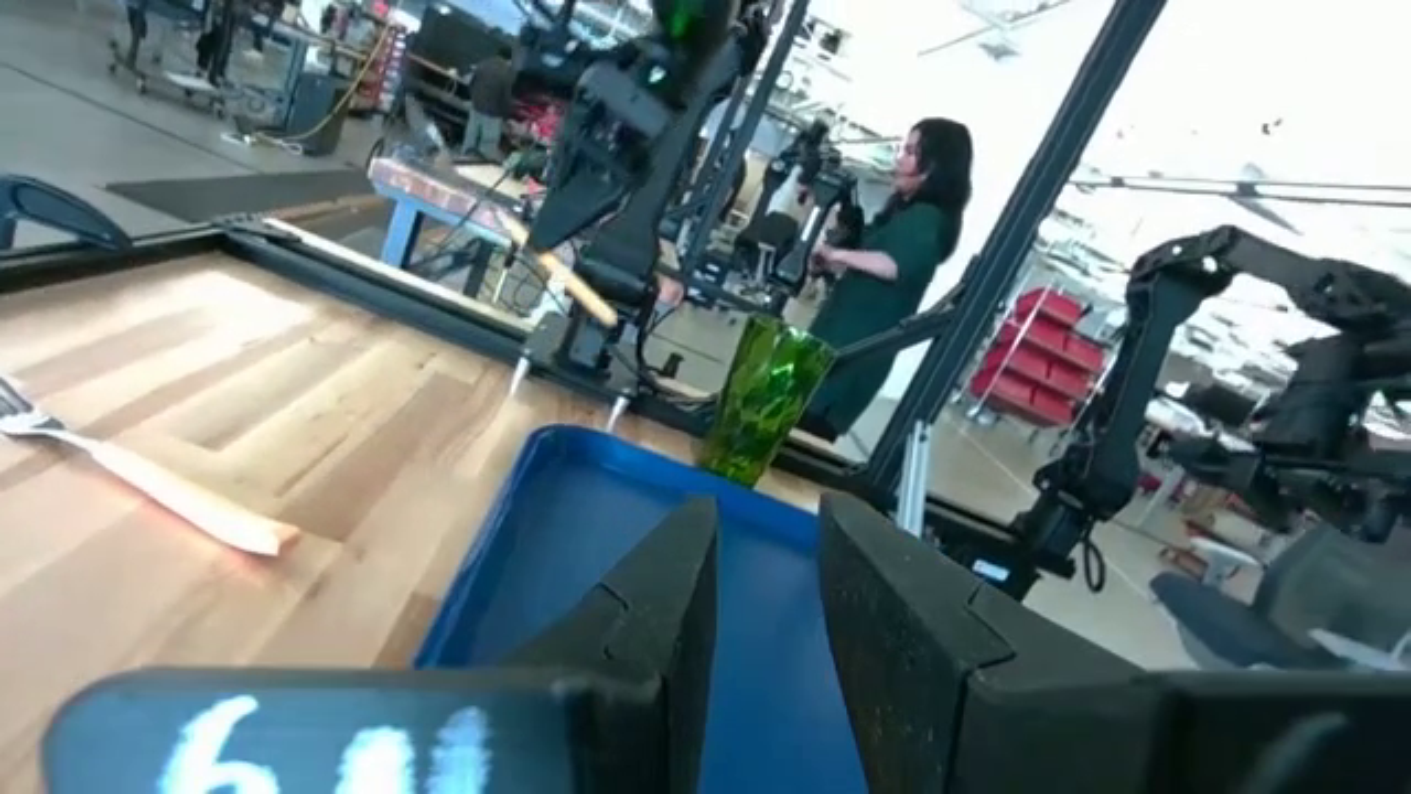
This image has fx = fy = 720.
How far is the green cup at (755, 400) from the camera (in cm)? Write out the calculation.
True size: about 7.5 cm
Endpoints: (727, 388), (798, 418)
Size in the image = sqrt((798 - 727)^2 + (418 - 388)^2) = 77 px
Distance = focal length * true size / size in the image = 720 * 7.5 / 77 = 70.1 cm
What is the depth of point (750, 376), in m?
0.687
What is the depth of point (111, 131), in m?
3.846
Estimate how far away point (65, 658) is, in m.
0.263
